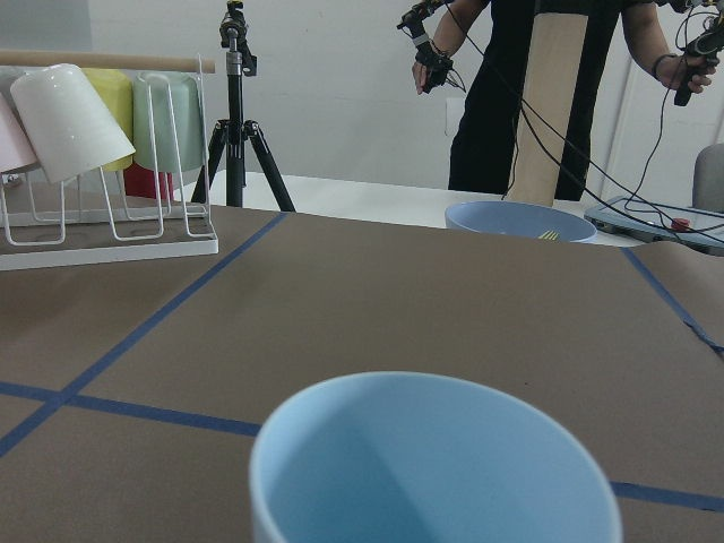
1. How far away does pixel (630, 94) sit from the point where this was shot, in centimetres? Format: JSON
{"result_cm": 223.9}
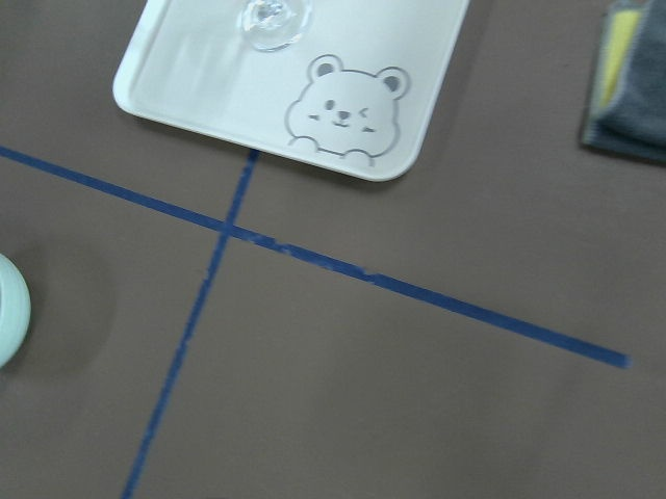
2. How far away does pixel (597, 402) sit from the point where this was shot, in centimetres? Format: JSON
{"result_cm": 32.7}
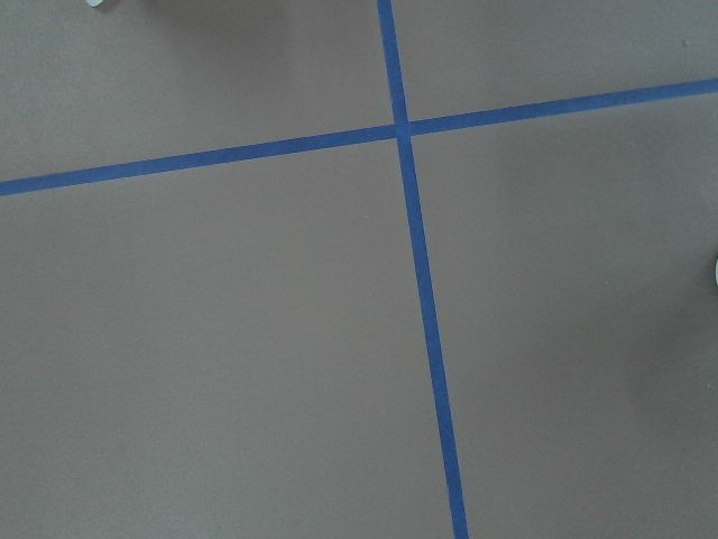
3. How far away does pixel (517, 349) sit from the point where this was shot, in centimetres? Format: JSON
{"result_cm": 36.6}
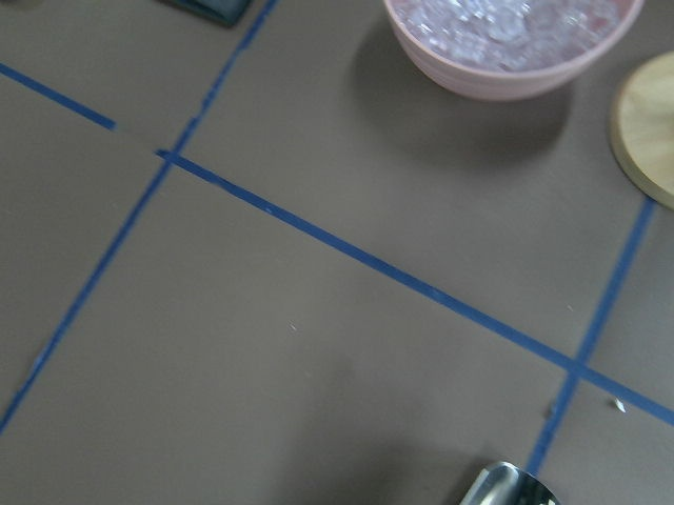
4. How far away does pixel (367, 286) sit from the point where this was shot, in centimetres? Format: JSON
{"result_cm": 42.0}
